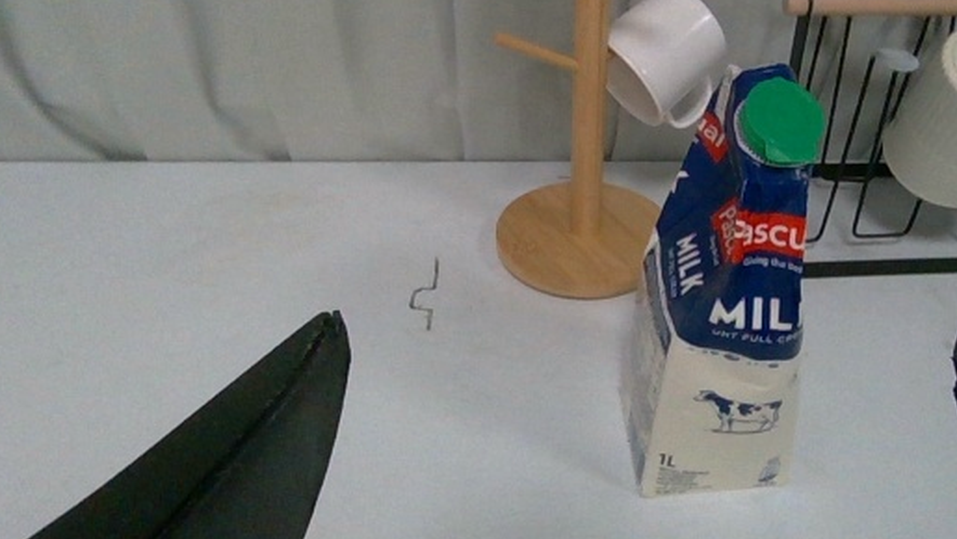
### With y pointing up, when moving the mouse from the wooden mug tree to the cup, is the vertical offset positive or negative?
positive

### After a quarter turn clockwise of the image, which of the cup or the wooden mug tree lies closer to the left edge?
the wooden mug tree

